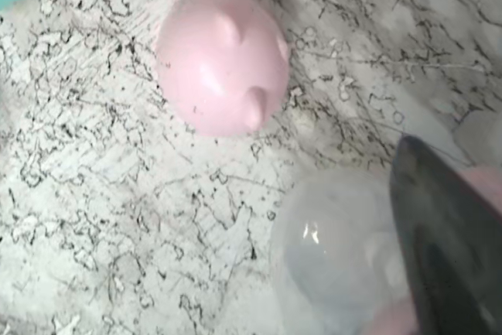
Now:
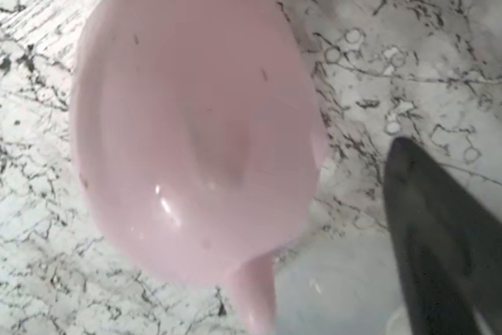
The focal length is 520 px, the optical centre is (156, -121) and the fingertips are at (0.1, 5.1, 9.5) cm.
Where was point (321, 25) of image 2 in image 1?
[291, 25]
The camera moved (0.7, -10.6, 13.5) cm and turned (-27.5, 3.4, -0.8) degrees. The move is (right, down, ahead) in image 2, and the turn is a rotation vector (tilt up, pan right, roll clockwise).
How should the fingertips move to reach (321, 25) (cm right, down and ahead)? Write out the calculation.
Same point in image 1: (291, 25)
Lens distortion: small
Corrected for the turn = (291, 25) rotated by (27.5, -3.4, 0.8) degrees = (256, -228)
Shift in y = -228 - 25 = -253 px
Pixels from centre = -228 - (-121) = -107 px
Depth = (focal length · move down - pixels from centre · move ahead) / shift = (520 · (-10.6) - (-107) · 13.5) / (-253) = (-5512 - (-1444.5)) / (-253) = -4067.5 / (-253) = 16.1 cm
Right of the camera ≈ 5.1 cm
Down from the camera ≈ 4.2 cm
From the fingertips = (right, down, depth) - fingertips = (5.1, 4.2, 16.1) - (0.1, 5.1, 9.5) = (5.0, -0.9, 6.6) cm
Would closing now pinch that exact spot? no
